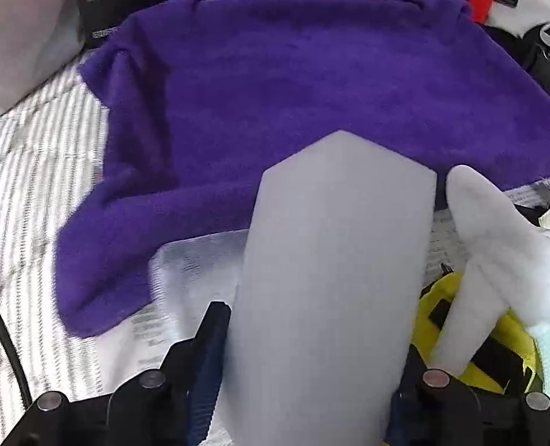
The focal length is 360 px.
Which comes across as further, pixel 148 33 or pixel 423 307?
pixel 148 33

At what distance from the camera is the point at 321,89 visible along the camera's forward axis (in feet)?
0.790

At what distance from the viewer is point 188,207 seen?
14.7 cm

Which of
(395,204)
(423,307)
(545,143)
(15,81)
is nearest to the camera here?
(395,204)

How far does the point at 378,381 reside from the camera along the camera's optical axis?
7.5cm

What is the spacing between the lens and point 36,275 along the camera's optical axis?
0.159 meters

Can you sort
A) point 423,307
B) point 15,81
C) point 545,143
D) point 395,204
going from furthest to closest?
1. point 15,81
2. point 545,143
3. point 423,307
4. point 395,204

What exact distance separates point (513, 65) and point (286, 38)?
0.212m

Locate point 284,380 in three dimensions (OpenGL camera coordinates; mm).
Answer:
(2, -36, -76)

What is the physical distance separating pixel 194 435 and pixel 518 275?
11.0 cm

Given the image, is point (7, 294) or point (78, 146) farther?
point (78, 146)

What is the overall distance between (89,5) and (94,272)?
0.879ft

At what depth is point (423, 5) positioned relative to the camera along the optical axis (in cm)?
29.1

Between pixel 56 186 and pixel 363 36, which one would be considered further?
pixel 363 36

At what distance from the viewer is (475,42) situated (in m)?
0.285

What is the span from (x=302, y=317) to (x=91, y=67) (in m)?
0.236

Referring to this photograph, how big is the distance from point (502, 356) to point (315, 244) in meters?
0.090

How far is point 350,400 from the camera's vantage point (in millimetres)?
74

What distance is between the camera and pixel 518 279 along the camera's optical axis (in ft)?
0.326

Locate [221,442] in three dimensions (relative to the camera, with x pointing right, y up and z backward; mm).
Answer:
(-22, -88, -122)

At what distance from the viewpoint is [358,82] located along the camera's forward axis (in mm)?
250

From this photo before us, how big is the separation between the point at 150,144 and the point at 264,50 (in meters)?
0.143

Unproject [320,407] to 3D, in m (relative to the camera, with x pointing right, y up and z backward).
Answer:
(0.010, -0.042, -0.073)
